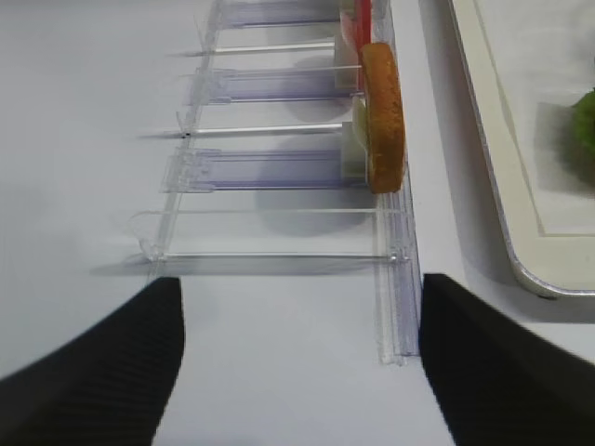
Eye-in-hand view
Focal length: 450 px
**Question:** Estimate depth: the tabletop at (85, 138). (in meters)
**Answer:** about 0.441 m

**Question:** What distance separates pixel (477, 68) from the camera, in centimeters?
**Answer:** about 42.7 cm

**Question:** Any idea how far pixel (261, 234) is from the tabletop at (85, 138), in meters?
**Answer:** about 0.209 m

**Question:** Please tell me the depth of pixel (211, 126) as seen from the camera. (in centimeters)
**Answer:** about 43.9 cm

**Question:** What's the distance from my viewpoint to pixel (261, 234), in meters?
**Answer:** about 0.368 m

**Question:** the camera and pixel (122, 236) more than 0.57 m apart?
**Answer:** no

